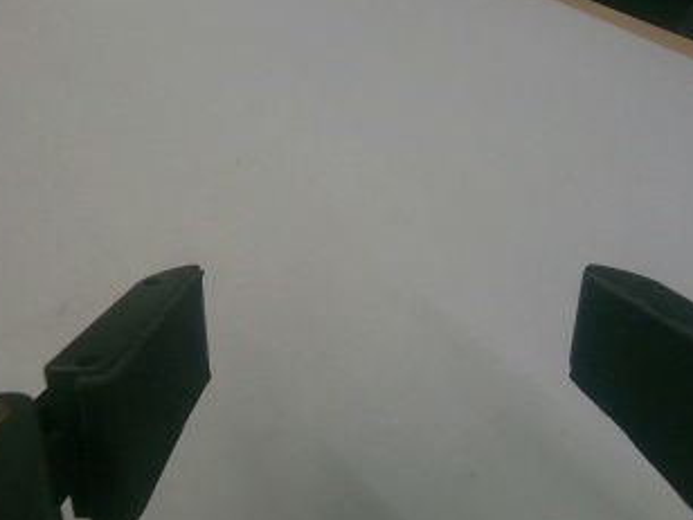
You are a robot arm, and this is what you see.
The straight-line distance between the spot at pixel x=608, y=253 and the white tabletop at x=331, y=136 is 0.139 metres.
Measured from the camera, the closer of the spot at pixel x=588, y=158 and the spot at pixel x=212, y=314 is the spot at pixel x=212, y=314.
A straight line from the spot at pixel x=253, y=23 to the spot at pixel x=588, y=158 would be 0.224 metres long.
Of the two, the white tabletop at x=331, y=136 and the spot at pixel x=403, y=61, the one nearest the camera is the white tabletop at x=331, y=136.
